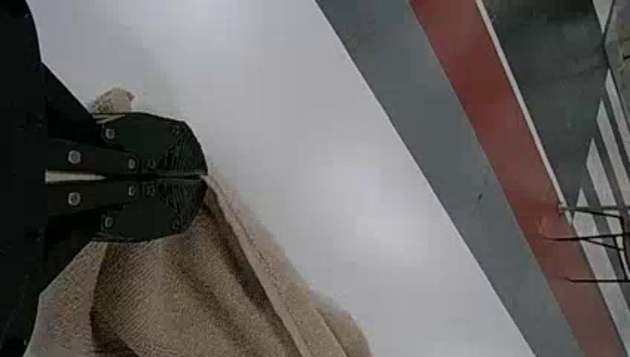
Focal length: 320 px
is the point at x=195, y=241 nearer to camera compared to the point at x=599, y=115
Answer: yes
For this photo, is the point at x=89, y=79 or the point at x=357, y=307 closer to the camera? Answer in a sentence.
Answer: Of the point at x=357, y=307 and the point at x=89, y=79, the one nearer the lens is the point at x=89, y=79.
From the camera, how far is the point at x=554, y=238? Round it. Answer in a sentence.
Answer: The estimated depth of the point at x=554, y=238 from the camera is 2.8 metres.
Which one is closer up, the point at x=569, y=281 or the point at x=483, y=148? Answer in a sentence.
Answer: Between the point at x=483, y=148 and the point at x=569, y=281, the nearer to the camera turns out to be the point at x=483, y=148.
